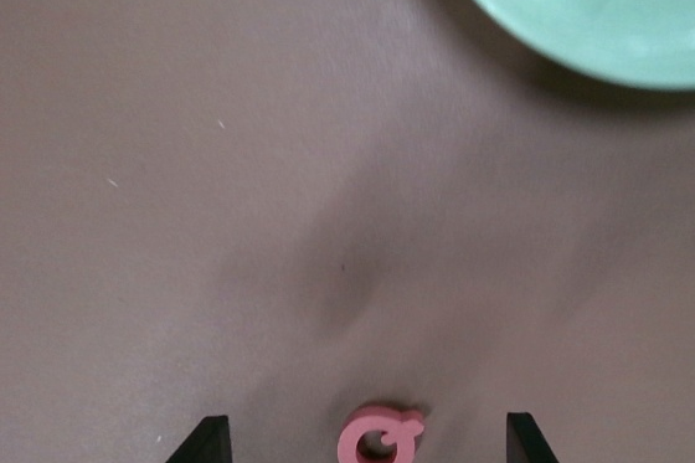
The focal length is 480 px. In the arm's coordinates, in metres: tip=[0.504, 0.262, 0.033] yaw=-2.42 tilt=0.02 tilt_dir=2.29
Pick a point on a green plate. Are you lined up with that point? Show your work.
Green plate: at (679, 26)
Going straight down, the gripper lands at: (373, 377)
Error right in the picture ≈ 0.119 m
Error up in the picture ≈ 0.138 m
Picture right, in the arm's axes = (cos(yaw), sin(yaw)) = (cos(-2.42), sin(-2.42)) = (-0.751, -0.661)
Picture up, in the arm's axes = (-sin(yaw), cos(yaw)) = (0.661, -0.751)
Move = error right * picture right + error up * picture up = 0.119 * (-0.751, -0.661) + 0.138 * (0.661, -0.751) = (0.002, -0.182) m
Target = tip + move = (0.504, 0.262) + (0.002, -0.182) = (0.506, 0.080) m
Length of the move = sqrt(0.002^2 + (-0.182)^2) = 0.182 m
Lined up (within 0.02 m)? 0.182 >= 0.02, so no
